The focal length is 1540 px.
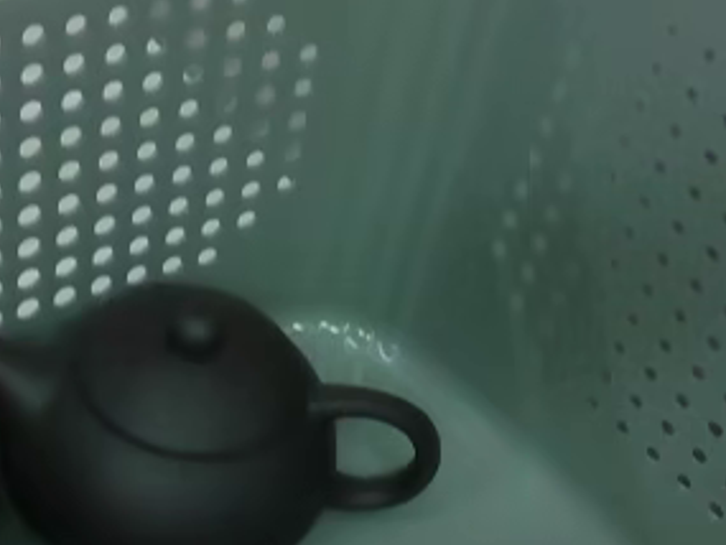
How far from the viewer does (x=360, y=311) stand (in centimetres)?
44.7

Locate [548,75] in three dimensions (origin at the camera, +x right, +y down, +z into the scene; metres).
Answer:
(0.044, -0.047, 0.369)

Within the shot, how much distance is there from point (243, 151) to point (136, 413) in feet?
0.254

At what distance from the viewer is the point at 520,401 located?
1.389ft

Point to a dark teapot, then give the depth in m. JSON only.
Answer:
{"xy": [174, 446], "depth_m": 0.342}

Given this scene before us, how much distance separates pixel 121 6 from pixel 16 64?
0.026 m

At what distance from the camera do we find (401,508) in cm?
40.9

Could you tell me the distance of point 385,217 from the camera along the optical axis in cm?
42.2

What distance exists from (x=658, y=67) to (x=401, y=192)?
0.304ft

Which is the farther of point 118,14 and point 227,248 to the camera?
point 227,248

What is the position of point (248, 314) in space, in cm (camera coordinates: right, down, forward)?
(-2.8, 1.0, 37.1)

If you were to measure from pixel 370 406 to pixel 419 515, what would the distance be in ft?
0.160

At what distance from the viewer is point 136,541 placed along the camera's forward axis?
34.6 centimetres

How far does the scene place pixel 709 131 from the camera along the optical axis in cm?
33.9

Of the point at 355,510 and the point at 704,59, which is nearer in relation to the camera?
the point at 704,59

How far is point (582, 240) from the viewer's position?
1.253 ft

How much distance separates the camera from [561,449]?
41.8cm
